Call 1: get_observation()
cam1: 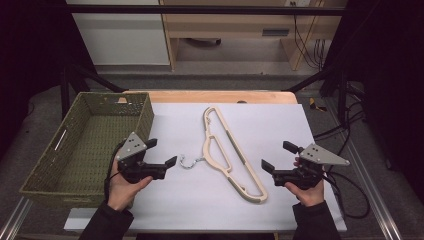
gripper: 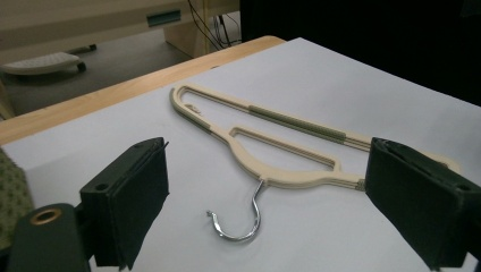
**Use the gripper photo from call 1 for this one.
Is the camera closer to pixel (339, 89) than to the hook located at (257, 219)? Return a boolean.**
false

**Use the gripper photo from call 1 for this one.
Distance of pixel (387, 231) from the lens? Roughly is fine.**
~10 in

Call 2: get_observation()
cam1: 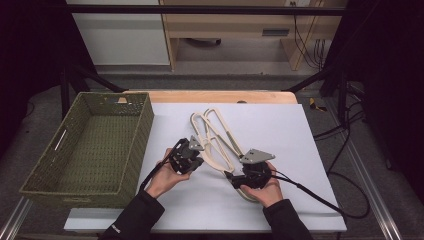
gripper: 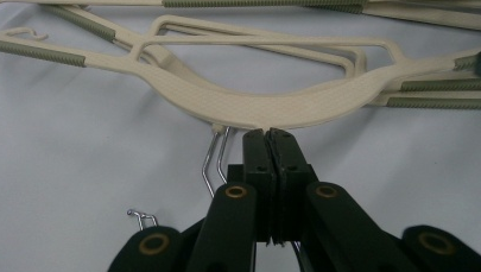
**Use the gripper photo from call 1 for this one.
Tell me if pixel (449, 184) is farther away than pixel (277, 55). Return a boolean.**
false

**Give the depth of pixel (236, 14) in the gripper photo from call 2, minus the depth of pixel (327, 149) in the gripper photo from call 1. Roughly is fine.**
-6 in

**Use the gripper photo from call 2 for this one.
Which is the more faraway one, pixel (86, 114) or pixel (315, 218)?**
pixel (86, 114)

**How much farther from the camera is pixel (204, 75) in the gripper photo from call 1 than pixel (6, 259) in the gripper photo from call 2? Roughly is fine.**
13 in

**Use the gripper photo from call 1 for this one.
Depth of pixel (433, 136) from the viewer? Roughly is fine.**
~15 in

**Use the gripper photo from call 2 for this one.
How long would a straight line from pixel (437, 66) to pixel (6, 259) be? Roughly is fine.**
~10 in

